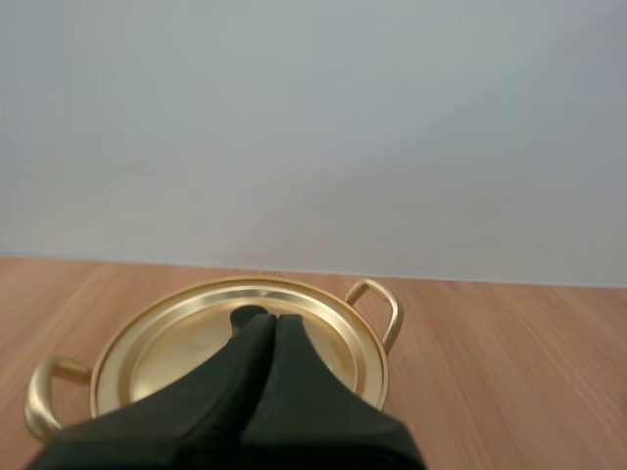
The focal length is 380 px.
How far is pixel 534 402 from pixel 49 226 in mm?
503

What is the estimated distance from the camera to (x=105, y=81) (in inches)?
13.77

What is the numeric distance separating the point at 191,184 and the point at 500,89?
1.059 ft

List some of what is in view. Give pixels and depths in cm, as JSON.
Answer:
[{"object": "lid", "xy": [177, 347], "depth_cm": 23.1}]

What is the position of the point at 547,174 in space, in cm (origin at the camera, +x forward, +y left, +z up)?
(40.8, -24.5, 6.4)

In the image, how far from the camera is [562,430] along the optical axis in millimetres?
280

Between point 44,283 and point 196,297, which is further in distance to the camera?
point 44,283

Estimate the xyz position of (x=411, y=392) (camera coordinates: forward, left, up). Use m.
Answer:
(0.300, -0.072, -0.125)

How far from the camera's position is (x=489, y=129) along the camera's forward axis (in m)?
0.383

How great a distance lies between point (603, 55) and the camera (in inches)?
14.06

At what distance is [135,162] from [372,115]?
0.243 meters

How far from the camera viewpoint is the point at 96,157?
382 mm

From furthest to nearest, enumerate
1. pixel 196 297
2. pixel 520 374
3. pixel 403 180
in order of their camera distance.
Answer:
1. pixel 403 180
2. pixel 520 374
3. pixel 196 297

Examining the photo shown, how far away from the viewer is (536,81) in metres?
0.365

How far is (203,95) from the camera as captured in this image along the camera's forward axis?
35.9cm

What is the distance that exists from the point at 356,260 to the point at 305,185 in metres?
0.110

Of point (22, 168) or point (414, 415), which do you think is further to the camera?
point (22, 168)

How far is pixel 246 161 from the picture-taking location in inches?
15.31
